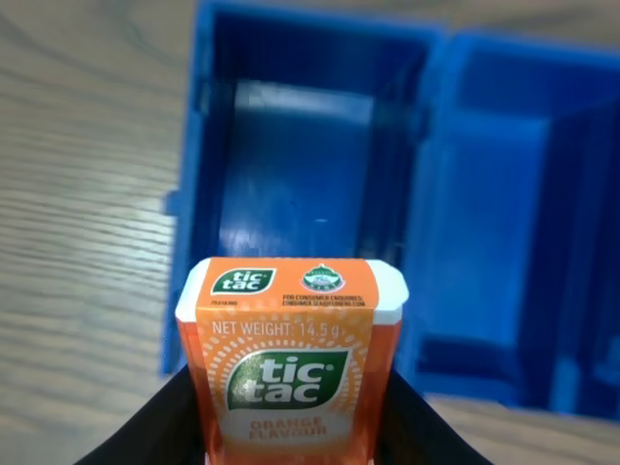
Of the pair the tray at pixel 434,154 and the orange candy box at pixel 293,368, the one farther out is the tray.
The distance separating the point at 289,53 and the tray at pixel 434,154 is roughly 0.079 m.
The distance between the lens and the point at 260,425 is 0.077 m.
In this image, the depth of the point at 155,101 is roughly 0.236 m.
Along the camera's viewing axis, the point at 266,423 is 0.077 m out.
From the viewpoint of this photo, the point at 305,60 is 0.194 m away.
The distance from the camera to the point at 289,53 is 0.187 m.
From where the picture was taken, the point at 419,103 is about 0.167 m away.
